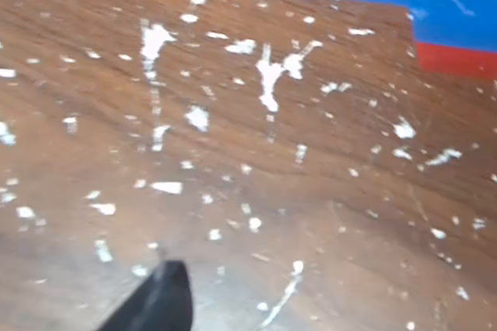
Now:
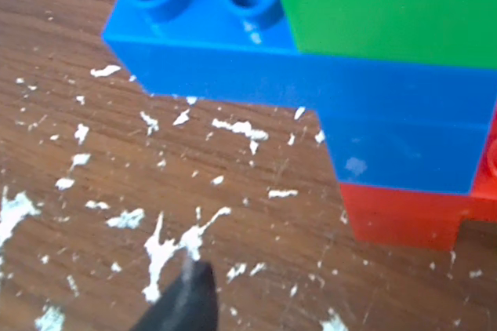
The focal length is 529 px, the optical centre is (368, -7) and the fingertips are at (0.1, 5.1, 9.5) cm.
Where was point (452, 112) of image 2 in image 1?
out of view
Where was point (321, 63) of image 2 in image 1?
out of view
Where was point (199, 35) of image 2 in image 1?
out of view
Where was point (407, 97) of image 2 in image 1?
[476, 15]
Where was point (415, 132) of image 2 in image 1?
[480, 23]
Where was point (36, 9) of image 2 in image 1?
out of view
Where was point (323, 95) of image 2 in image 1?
[419, 3]
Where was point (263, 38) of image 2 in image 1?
out of view
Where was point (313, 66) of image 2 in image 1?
out of view
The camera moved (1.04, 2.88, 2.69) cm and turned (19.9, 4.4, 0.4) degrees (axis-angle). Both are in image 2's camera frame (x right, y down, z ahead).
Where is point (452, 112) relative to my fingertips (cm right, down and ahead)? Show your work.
Same point in image 1: out of view, so can't triangulate
Estimated depth ≈ 9.3 cm
Right of the camera = (x - centre x) * depth / focal length = (452 - 368) * 9.3 / 529 = 1.5 cm
Down from the camera = (y - centre y) * depth / focal length = (112 - (-7)) * 9.3 / 529 = 2.1 cm
From the fingertips = (right, down, depth) - fingertips = (1.5, 2.1, 9.3) - (0.1, 5.1, 9.5) = (1.4, -3.0, -0.2) cm
Would closing now pinch that exact spot? no
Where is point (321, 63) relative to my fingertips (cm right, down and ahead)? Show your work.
Same point in image 1: out of view, so can't triangulate
Estimated depth ≈ 8.5 cm
Right of the camera = (x - centre x) * depth / focal length = (321 - 368) * 8.5 / 529 = -0.8 cm
Down from the camera = (y - centre y) * depth / focal length = (63 - (-7)) * 8.5 / 529 = 1.1 cm
From the fingertips = (right, down, depth) - fingertips = (-0.8, 1.1, 8.5) - (0.1, 5.1, 9.5) = (-0.9, -4.0, -1.0) cm
Would closing now pinch that exact spot? no
